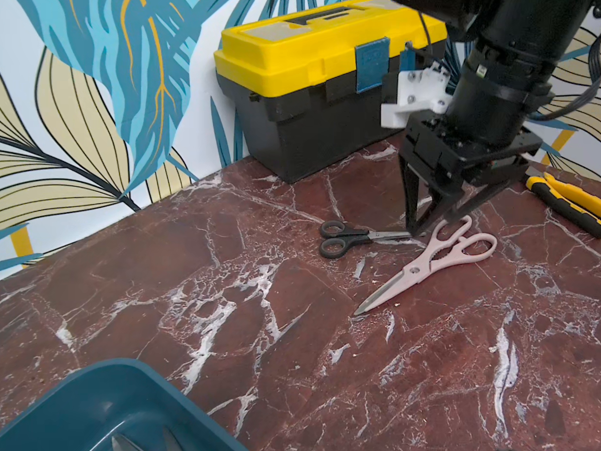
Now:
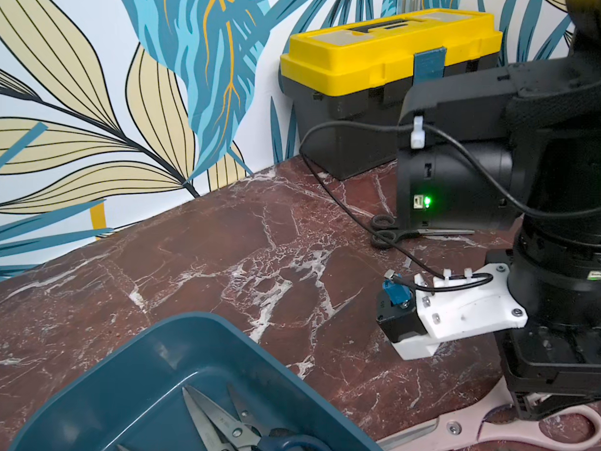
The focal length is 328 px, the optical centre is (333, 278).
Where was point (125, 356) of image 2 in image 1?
[32, 419]
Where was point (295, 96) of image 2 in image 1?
[234, 96]
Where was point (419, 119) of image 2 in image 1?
moved
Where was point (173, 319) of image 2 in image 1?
[90, 369]
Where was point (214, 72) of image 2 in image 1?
[141, 74]
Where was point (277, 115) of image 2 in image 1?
[220, 116]
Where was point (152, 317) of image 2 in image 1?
[81, 356]
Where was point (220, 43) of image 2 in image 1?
[144, 42]
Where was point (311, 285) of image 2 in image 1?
[257, 306]
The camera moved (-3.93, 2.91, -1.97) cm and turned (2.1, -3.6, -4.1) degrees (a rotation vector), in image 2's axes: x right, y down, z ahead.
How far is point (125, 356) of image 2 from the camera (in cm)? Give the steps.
In image 1: (32, 419)
Lens distortion: small, but non-square pixels can throw off triangulation
Depth by eye ≈ 26.4 cm
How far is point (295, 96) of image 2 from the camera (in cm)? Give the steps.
In image 1: (234, 96)
Lens distortion: small, but non-square pixels can throw off triangulation
Depth by eye ≈ 55.0 cm
